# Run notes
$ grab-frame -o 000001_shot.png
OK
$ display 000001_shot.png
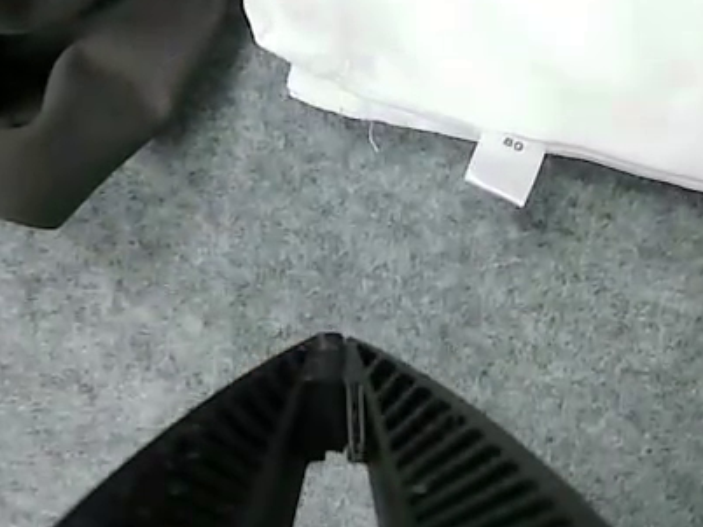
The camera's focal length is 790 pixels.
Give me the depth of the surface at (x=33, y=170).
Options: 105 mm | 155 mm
155 mm
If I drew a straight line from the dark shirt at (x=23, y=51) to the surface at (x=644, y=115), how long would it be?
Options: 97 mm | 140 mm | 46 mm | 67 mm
140 mm
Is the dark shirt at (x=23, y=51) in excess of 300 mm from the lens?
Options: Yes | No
No
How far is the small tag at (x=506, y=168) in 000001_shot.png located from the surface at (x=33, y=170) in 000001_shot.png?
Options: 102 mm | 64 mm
102 mm
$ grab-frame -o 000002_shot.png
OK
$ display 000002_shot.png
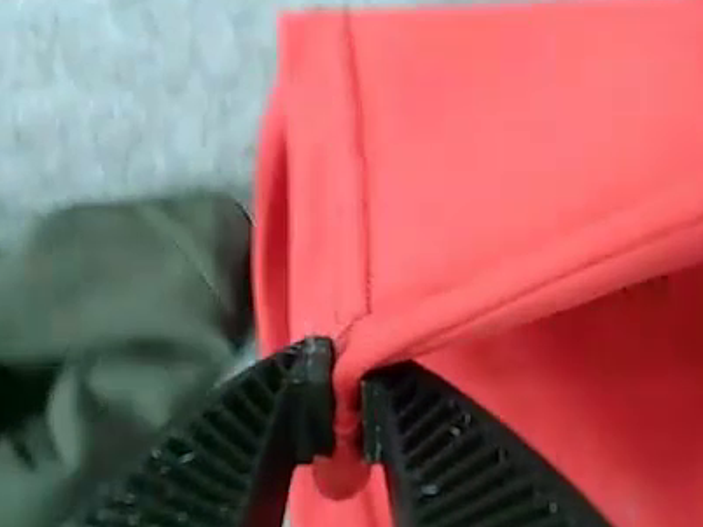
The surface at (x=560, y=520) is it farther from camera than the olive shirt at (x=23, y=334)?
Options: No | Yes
No
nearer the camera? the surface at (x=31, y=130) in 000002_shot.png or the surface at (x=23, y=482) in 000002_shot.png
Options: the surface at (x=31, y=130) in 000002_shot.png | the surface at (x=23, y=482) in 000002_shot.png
the surface at (x=23, y=482) in 000002_shot.png
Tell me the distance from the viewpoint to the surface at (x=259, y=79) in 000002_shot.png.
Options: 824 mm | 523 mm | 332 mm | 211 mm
211 mm
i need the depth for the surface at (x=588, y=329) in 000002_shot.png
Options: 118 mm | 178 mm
178 mm
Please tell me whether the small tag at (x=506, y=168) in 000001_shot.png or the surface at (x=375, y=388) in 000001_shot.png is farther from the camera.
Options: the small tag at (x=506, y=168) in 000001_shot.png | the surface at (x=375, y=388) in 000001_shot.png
the small tag at (x=506, y=168) in 000001_shot.png
